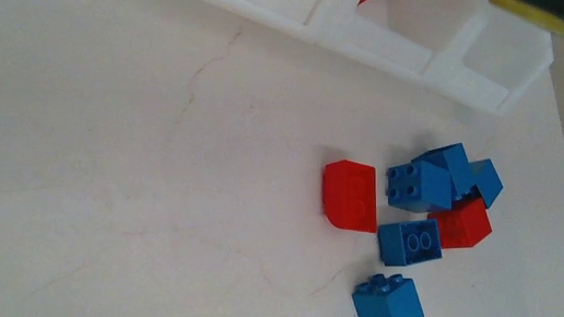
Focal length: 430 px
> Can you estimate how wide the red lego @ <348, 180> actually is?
Around 3.7 cm across.
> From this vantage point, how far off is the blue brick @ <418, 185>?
Around 32.2 cm.
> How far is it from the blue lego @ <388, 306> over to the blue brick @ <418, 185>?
Roughly 9.6 cm in a straight line.
